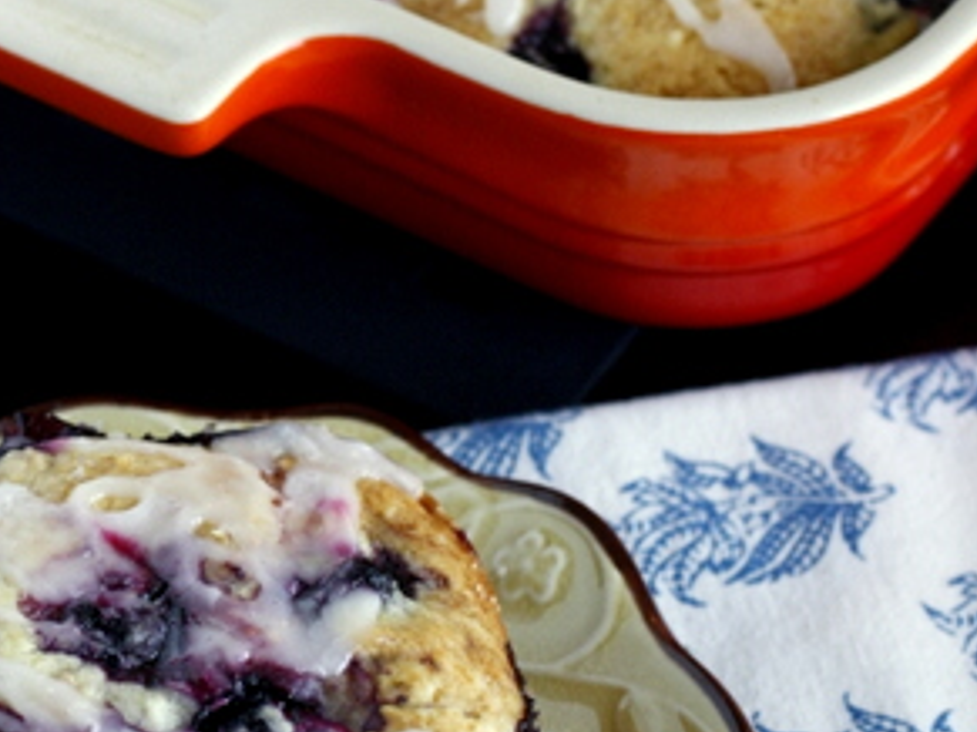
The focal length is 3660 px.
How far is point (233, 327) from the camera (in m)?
0.55
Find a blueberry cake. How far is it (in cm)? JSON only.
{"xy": [186, 716], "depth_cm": 43.4}
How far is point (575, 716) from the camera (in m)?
0.47
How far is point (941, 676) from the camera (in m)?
0.49
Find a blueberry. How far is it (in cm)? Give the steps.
Position in the image: (360, 579)
Endpoints: (293, 596), (414, 569)
Size in pixels = sqrt((414 - 293)**2 + (596 - 569)**2) = 124 px
Physical size ~ 1.5 cm
Depth = focal length * physical size / size in pixels = 3660 * 1.5 / 124 = 44.3 cm
